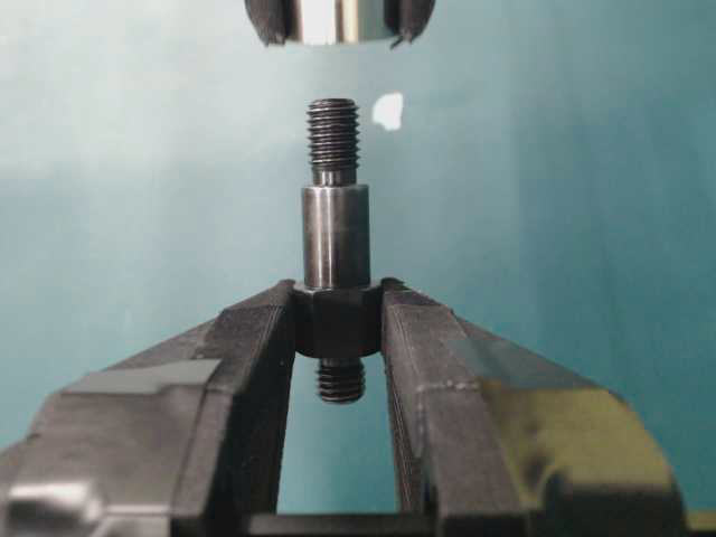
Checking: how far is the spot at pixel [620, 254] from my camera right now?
25 cm

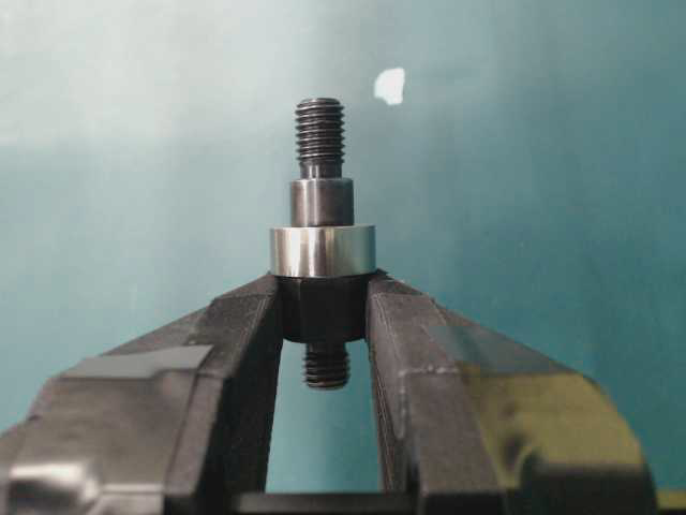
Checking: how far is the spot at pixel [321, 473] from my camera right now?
22 cm

